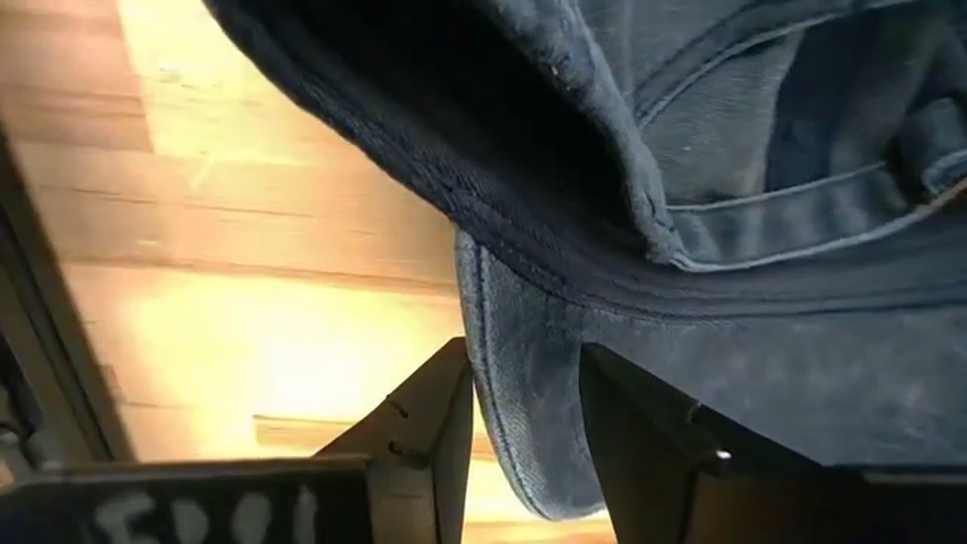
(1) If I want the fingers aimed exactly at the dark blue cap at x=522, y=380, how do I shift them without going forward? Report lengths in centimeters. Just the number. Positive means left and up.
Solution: 0.2, -0.5
